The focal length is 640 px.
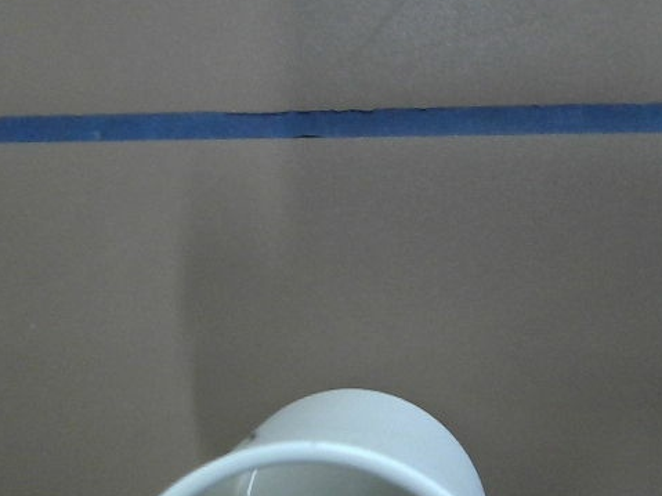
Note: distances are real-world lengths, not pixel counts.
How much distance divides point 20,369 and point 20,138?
8.3cm

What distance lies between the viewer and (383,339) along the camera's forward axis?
0.218m

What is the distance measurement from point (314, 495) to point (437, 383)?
5.7cm

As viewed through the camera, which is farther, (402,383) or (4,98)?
(4,98)

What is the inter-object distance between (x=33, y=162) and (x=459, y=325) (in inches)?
6.40

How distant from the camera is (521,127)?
0.213 metres

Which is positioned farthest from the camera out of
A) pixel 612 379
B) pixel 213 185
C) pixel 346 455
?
pixel 213 185

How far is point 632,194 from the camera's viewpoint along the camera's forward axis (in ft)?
0.678

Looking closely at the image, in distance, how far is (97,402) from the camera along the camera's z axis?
23.2cm

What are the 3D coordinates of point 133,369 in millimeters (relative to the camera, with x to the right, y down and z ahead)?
(-69, 43, 231)

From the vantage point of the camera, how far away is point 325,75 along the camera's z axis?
22.3 centimetres

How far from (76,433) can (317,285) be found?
101 mm

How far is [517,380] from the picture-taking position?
21.1cm

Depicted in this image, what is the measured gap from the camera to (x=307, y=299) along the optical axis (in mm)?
222

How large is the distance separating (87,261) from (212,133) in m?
0.064

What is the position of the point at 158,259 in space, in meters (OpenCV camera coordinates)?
(-0.061, 0.004, 0.230)

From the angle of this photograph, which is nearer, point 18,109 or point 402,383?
point 402,383

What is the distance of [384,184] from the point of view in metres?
0.219

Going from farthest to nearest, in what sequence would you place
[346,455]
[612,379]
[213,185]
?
1. [213,185]
2. [612,379]
3. [346,455]

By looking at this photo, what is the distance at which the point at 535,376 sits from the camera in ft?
0.690

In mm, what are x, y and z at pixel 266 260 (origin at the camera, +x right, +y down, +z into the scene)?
(-23, 4, 225)

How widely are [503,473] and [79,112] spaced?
0.195 metres
